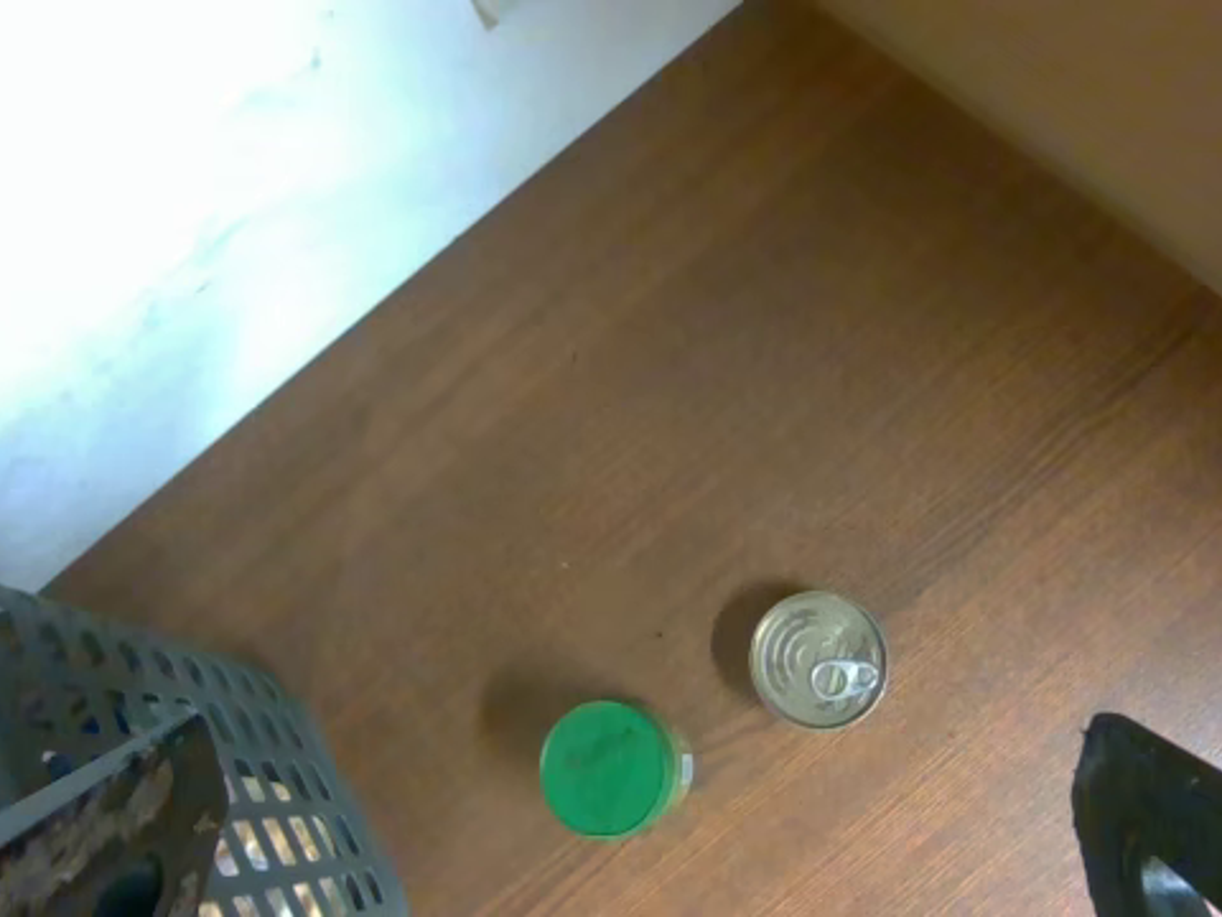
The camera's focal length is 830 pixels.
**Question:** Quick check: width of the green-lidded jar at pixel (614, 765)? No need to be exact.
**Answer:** About 7 centimetres, judging by the image.

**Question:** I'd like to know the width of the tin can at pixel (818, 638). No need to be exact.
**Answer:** 7 centimetres

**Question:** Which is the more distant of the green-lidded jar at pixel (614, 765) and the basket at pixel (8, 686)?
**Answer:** The green-lidded jar, it's more distant.

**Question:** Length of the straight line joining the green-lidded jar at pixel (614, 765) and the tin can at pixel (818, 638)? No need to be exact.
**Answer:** roughly 13 centimetres

